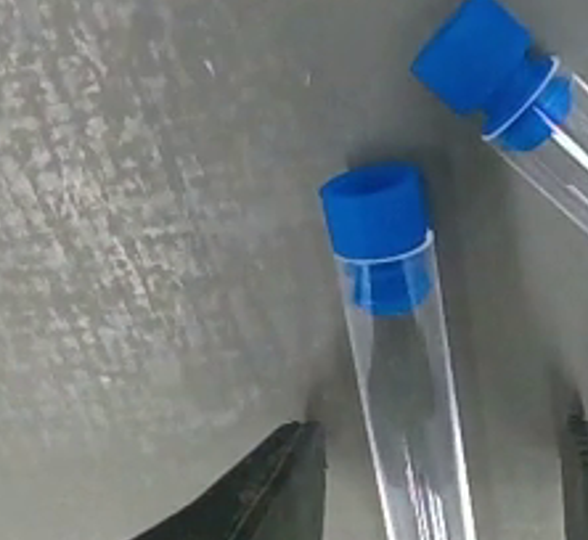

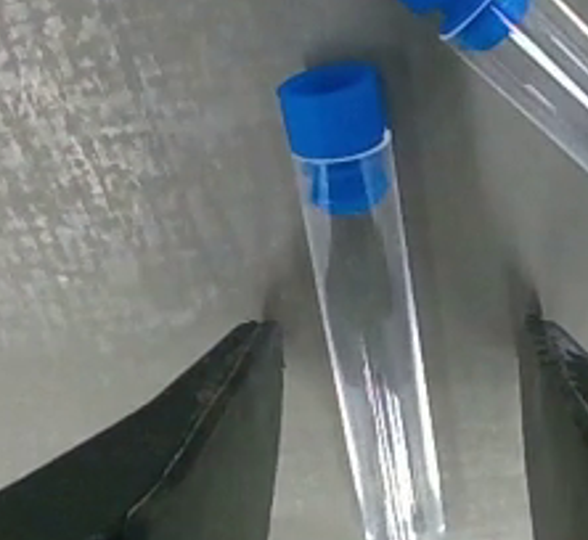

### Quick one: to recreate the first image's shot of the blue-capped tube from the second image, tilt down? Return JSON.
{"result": "no"}

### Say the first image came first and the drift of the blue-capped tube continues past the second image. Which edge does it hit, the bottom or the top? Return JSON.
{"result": "the top"}

